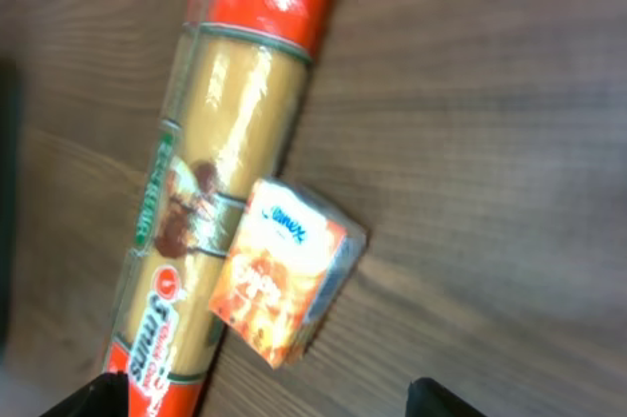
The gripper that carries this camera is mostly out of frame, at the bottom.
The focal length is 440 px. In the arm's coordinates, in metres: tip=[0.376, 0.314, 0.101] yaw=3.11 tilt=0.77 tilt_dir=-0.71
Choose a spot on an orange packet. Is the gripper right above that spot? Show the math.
Orange packet: pixel (297, 246)
Spot straight below the gripper: (429, 326)
Gap right in the picture ≈ -0.046 m
Gap up in the picture ≈ 0.034 m
Picture right, in the arm's axes = (cos(yaw), sin(yaw)) = (cos(3.11), sin(3.11)) = (-1.000, 0.032)
Picture up, in the arm's axes = (-sin(yaw), cos(yaw)) = (-0.032, -1.000)
Move = gap right × picture right + gap up × picture up = -0.046 × (-1.000, 0.032) + 0.034 × (-0.032, -1.000) = (0.045, -0.035) m
Goal = tip + move = (0.376, 0.314) + (0.045, -0.035) = (0.421, 0.279) m
Distance to move = √(0.045² + (-0.035)²) = 0.057 m
Lined up (within 0.02 m)? 0.057 ≥ 0.02, so no
